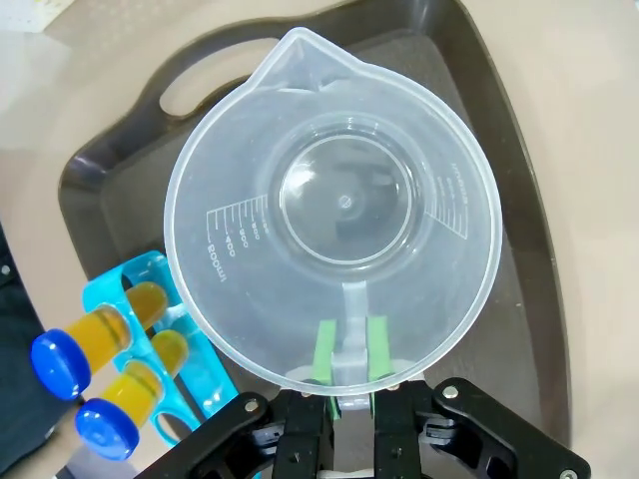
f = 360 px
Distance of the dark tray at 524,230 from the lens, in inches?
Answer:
Looks like 7.5 in.
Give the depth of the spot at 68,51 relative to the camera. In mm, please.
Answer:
213 mm from the camera.
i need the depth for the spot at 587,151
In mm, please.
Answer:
Estimated at 191 mm.
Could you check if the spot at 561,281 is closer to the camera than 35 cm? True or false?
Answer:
true
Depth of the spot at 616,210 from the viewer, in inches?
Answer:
Around 7.7 in.
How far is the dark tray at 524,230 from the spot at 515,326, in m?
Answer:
Close to 0.072 m.
